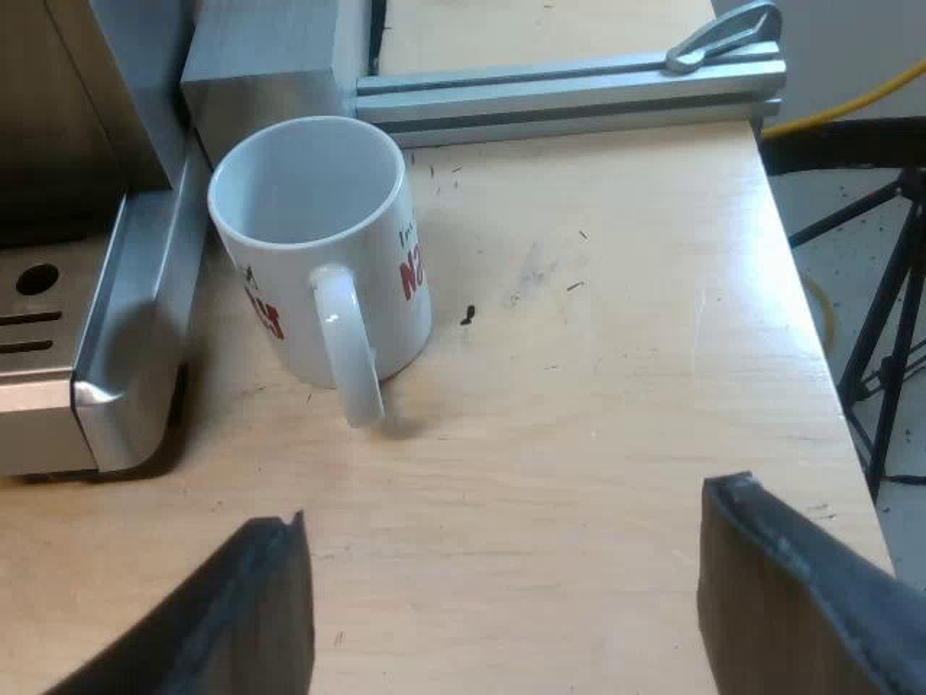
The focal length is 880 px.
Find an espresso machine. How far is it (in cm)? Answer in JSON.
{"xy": [104, 173], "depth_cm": 42.1}
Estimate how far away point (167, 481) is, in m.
0.398
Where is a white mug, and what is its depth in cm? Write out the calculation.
Location: (310, 196)
Opposite edges: (279, 124), (390, 376)
Size in the image = √((390 − 279)² + (376 − 124)²) = 275 px
Actual size ≈ 12.3 cm
Depth = focal length × actual size ÷ size in the image = 880 × 12.3 ÷ 275 = 39.4 cm
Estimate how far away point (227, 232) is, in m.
0.353
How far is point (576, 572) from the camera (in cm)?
35.5
